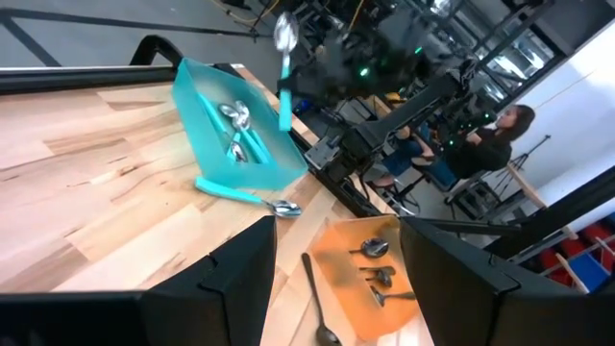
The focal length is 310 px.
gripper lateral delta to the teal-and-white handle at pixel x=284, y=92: left: 0.053 m
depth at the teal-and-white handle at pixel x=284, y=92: 0.492 m
